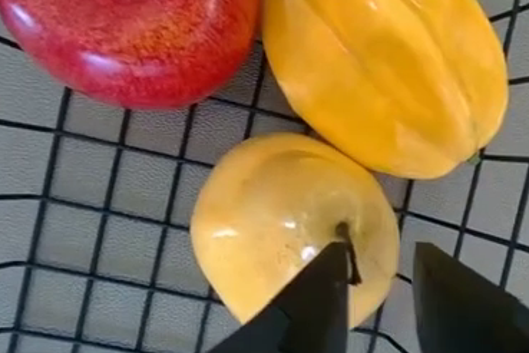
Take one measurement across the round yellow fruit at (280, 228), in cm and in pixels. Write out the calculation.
True size: about 6.6 cm
Edge pixels: (191, 225), (399, 233)
Apparent size = sqrt((399 - 191)^2 + (233 - 225)^2) = 208 px
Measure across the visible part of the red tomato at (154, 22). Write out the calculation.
True size: about 7.1 cm
Edge pixels: (3, 22), (255, 22)
Apparent size = 255 - 3 = 252 px
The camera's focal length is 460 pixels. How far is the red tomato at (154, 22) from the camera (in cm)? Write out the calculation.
Distance = focal length * true size / apparent size = 460 * 7.1 / 252 = 13.0 cm
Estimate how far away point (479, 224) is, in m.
0.215
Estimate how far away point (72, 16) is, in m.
0.125
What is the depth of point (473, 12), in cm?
15.5
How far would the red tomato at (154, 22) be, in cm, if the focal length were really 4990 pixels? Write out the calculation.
Distance = focal length * true size / apparent size = 4990 * 7.1 / 252 = 140.6 cm
